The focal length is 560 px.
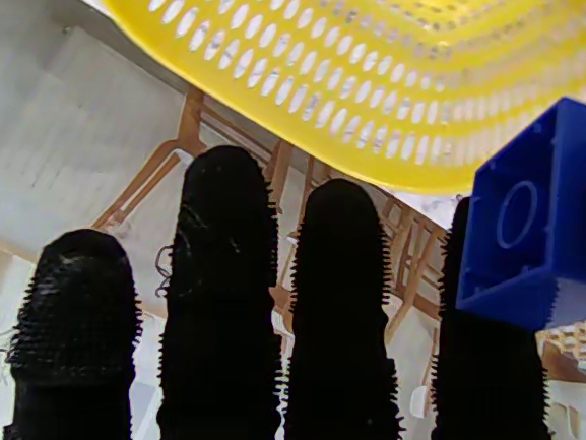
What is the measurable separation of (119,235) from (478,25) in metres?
0.463

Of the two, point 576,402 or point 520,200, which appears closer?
point 520,200

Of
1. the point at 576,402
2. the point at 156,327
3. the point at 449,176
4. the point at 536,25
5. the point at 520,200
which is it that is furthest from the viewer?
the point at 576,402

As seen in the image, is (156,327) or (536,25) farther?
(156,327)

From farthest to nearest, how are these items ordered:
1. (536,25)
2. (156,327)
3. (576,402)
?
1. (576,402)
2. (156,327)
3. (536,25)

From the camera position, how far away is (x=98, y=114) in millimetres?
606

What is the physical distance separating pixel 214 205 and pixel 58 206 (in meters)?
0.512

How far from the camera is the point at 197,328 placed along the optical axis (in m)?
0.098

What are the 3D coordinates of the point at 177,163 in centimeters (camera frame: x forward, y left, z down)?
(64.0, 12.9, -6.4)

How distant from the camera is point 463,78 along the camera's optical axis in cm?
23.0

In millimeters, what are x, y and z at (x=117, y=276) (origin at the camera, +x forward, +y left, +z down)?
(101, 31, 10)

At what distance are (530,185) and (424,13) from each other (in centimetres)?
16.6

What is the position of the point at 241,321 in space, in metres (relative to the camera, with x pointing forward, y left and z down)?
(0.098, 0.009, 0.018)

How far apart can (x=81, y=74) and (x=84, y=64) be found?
0.041 ft

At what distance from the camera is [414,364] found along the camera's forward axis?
2.744 ft

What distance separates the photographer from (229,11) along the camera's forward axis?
23.1cm

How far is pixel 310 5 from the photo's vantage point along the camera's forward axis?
9.27 inches

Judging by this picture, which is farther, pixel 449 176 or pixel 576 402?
pixel 576 402

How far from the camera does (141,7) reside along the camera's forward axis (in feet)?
0.701

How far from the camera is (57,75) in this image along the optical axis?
0.592 metres

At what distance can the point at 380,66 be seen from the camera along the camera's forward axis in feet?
0.802

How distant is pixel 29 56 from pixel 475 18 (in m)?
0.503
